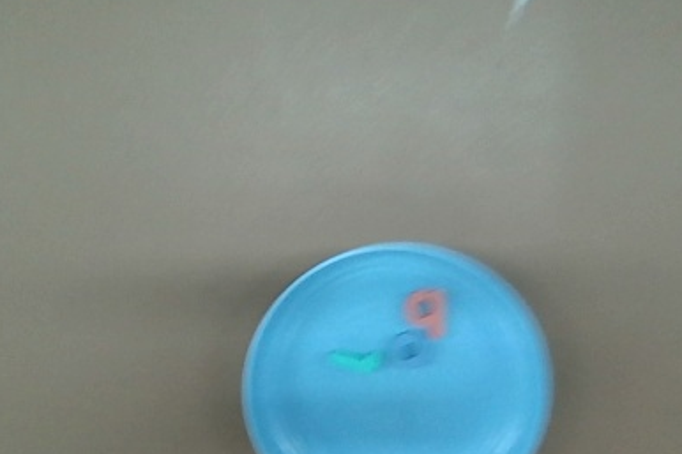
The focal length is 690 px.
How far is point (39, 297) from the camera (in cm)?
46.3
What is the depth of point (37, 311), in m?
0.465
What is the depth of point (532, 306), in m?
0.459
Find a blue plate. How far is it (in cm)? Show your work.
Pixel: (398, 377)
Edges: (242, 388), (552, 388)
Size in the image = 552 - 242 = 310 px
Physical size ≈ 20.2 cm
Depth = focal length · physical size / size in the image = 690 · 20.2 / 310 = 45.0 cm
